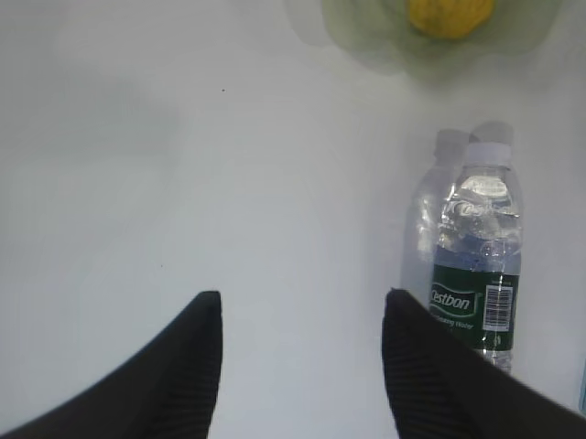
Give the depth of pixel (349, 390) relative to the camera. Measure in mm.
377
How far off is pixel (171, 282) from whoever took this picture (mm)?
393
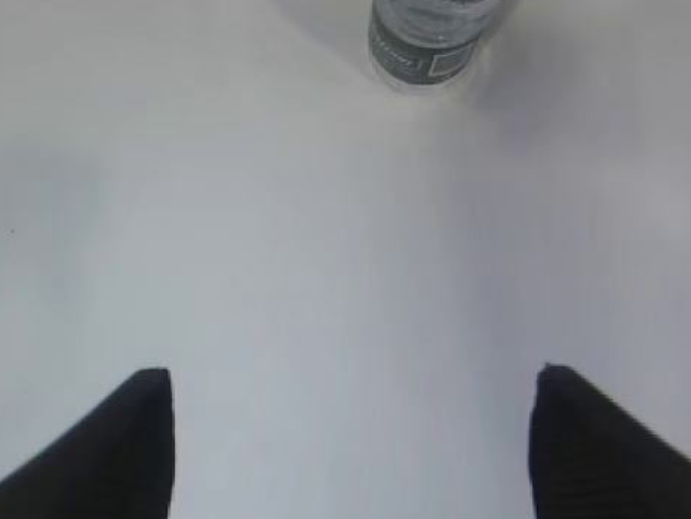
Give the depth of pixel (570, 269) relative to the camera. Measure in mm.
416
How far off is pixel (318, 166) from whoever took this picture (mm)?
422
